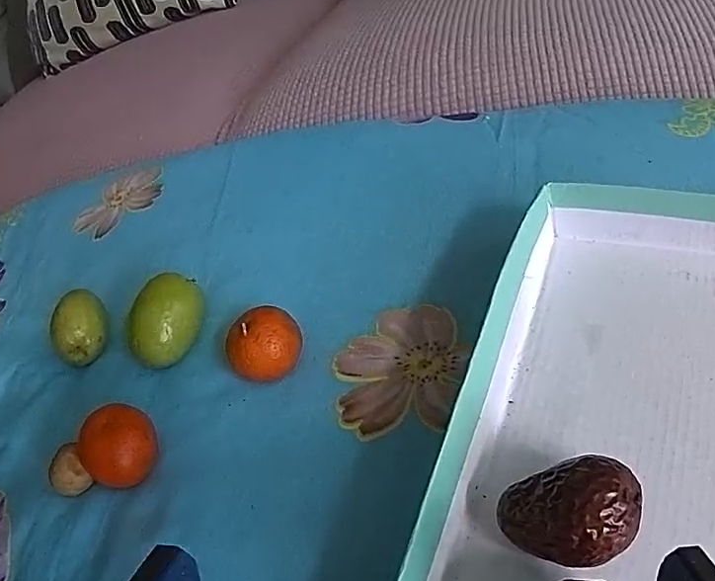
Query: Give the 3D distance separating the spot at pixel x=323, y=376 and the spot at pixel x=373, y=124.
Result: 20.8 cm
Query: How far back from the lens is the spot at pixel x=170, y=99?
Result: 62.0 cm
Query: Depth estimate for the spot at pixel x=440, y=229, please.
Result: 31.2 cm
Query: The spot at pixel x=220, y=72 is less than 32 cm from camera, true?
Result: no
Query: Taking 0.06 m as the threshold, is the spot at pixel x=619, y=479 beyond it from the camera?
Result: yes
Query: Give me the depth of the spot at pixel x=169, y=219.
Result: 40.3 cm
